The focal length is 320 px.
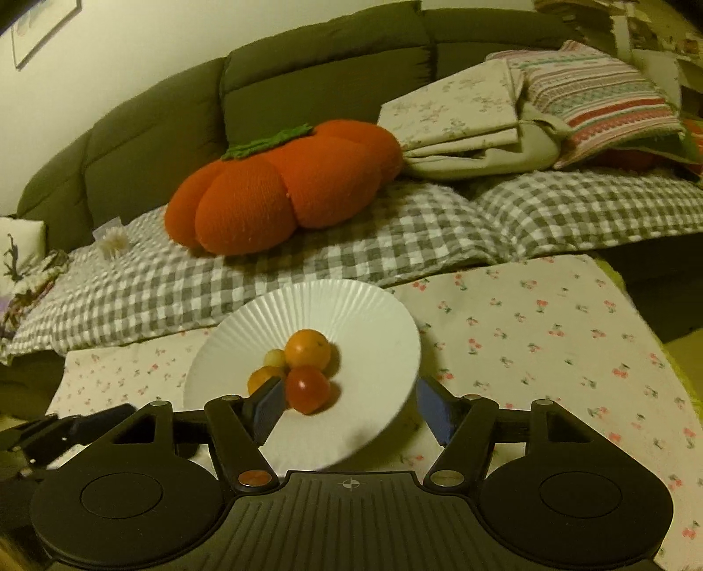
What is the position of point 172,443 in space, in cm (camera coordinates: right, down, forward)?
(-4.2, 3.3, 6.3)

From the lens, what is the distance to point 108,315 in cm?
40.1

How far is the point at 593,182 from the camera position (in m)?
0.370

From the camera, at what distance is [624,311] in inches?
9.38

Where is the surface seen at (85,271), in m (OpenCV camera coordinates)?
(-0.679, -0.081, 0.628)

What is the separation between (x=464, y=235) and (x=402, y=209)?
0.321 ft

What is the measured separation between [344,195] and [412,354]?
0.666 feet

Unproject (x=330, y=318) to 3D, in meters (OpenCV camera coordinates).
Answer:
(-0.021, 0.014, 0.320)

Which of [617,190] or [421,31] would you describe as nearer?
[617,190]

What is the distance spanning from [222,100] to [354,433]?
0.928 meters

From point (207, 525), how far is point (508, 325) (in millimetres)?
297

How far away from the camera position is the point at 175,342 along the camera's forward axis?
379mm

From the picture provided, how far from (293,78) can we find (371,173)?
1.868ft

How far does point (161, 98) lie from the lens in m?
0.731

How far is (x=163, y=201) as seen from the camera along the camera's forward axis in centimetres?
80.6

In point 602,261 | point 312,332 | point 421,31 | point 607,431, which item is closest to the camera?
point 607,431

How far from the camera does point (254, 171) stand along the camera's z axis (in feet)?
1.170

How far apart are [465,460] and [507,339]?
0.241 metres

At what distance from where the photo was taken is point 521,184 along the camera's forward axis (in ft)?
1.370

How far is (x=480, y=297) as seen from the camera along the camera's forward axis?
0.315 meters

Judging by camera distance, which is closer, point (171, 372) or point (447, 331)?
point (447, 331)

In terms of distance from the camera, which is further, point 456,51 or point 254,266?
point 456,51

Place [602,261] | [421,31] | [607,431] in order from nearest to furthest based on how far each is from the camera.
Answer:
[607,431] < [602,261] < [421,31]
